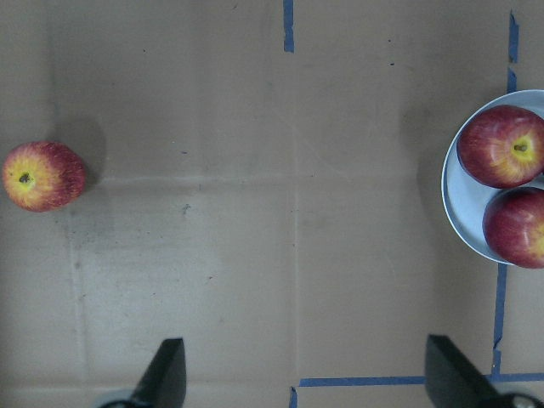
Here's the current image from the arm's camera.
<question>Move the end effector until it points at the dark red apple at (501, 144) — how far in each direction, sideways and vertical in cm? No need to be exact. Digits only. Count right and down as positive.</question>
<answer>19, -9</answer>
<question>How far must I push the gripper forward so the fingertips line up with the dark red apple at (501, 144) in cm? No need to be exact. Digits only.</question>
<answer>20</answer>
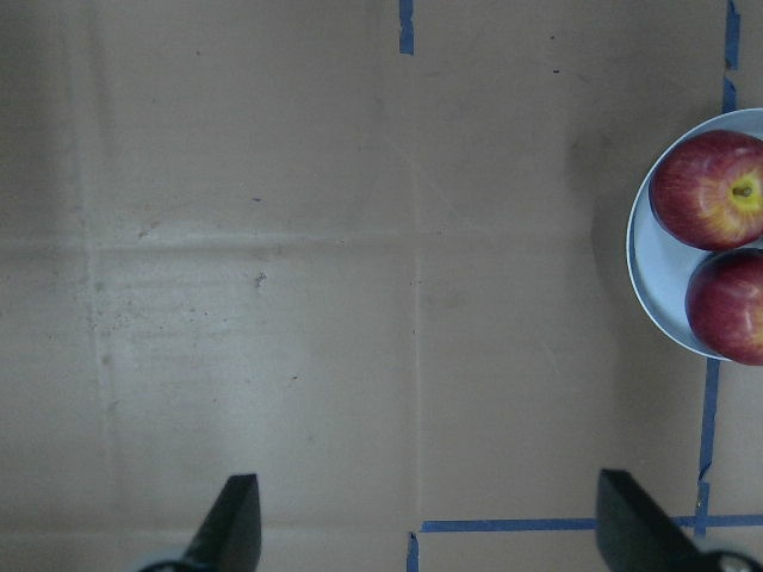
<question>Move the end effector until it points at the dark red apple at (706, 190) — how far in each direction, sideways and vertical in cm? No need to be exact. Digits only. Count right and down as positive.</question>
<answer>19, -10</answer>
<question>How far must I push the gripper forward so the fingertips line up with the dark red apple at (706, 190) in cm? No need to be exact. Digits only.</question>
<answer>19</answer>
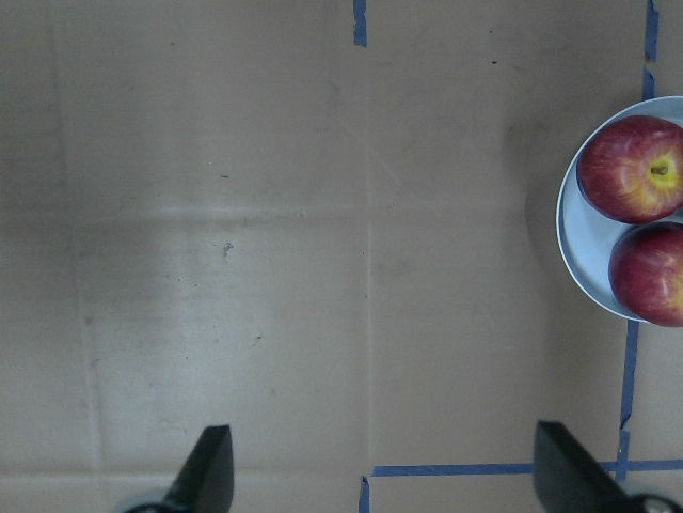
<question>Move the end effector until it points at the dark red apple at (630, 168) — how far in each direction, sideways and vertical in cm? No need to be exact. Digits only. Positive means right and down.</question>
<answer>18, -10</answer>
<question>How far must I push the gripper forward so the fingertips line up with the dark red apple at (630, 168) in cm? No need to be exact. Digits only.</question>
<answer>19</answer>
